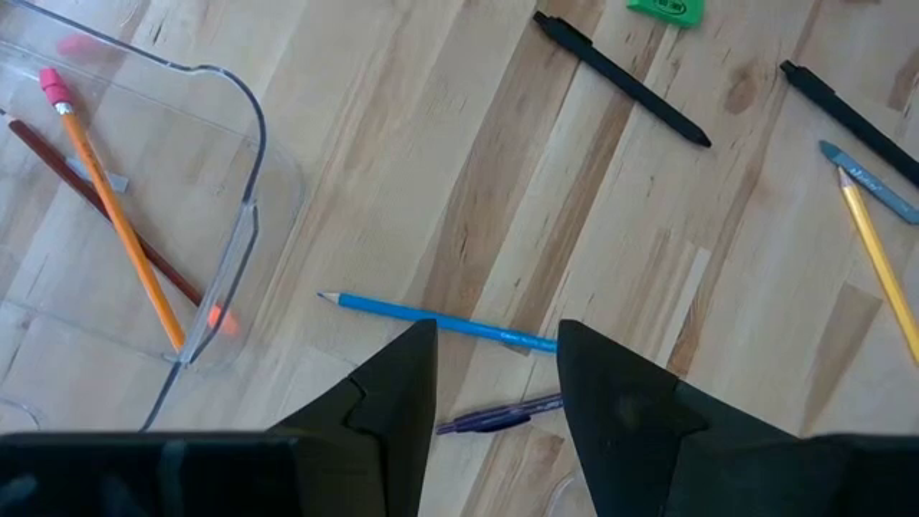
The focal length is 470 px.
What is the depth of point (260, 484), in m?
0.035
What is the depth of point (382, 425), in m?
0.061
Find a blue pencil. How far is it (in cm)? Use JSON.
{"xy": [346, 300], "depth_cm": 29.3}
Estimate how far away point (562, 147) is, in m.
0.310
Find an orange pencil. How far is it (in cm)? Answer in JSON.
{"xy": [52, 84], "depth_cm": 28.1}
